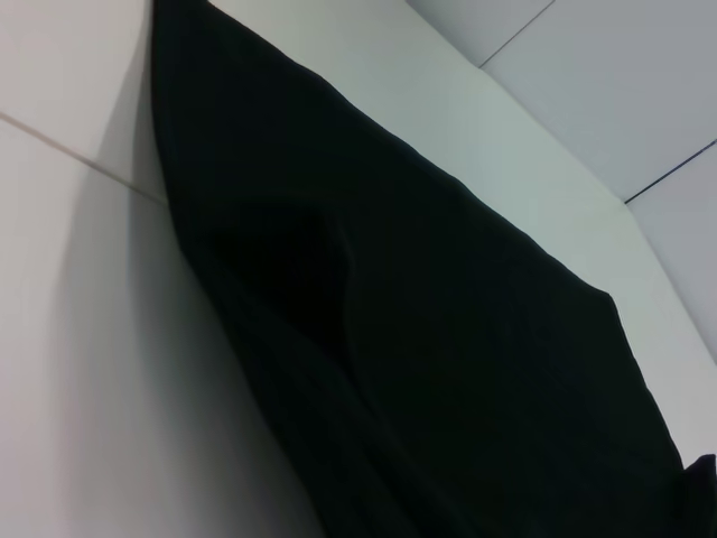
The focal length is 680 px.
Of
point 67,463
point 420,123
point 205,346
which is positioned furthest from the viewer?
point 420,123

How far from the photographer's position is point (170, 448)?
0.230m

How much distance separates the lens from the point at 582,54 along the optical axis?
36.49 inches

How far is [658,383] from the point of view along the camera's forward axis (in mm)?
692

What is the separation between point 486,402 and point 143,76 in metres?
0.251

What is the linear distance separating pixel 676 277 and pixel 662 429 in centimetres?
52.1

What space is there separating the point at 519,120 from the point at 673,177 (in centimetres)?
35.1

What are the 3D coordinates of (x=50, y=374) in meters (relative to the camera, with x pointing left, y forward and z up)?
(0.093, 0.214, -0.032)

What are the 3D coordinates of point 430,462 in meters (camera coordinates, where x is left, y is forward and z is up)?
(-0.037, 0.315, -0.087)

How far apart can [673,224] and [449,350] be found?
32.65 inches

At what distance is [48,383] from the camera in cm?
21.3

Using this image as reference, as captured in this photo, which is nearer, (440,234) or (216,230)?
(216,230)

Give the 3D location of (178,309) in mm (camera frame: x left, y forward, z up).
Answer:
(68, 269, -14)

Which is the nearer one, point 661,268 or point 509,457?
point 509,457

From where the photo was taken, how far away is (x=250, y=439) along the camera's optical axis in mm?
258

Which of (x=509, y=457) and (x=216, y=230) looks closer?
(x=216, y=230)

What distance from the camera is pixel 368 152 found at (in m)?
0.469

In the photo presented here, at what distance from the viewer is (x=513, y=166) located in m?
0.763

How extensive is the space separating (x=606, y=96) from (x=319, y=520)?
2.903ft

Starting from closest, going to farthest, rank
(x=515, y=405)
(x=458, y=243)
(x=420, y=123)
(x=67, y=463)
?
(x=67, y=463) → (x=515, y=405) → (x=458, y=243) → (x=420, y=123)

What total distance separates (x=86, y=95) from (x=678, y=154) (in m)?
1.000

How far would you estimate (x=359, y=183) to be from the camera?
0.432m

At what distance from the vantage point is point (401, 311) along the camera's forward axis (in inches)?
14.75
